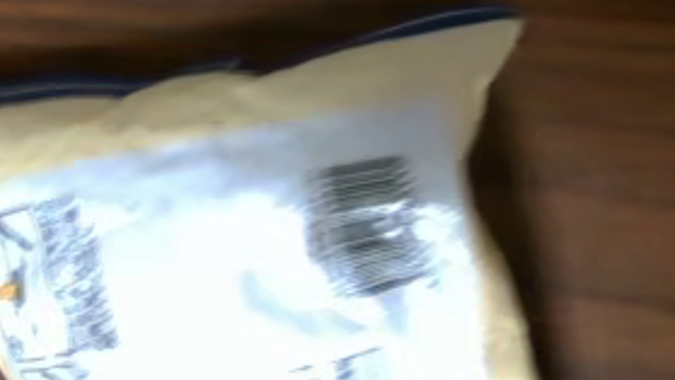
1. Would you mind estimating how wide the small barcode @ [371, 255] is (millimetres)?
19
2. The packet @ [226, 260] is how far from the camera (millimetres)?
152
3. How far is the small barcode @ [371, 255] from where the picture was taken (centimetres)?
15.1
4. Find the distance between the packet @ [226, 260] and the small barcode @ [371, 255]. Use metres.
0.028
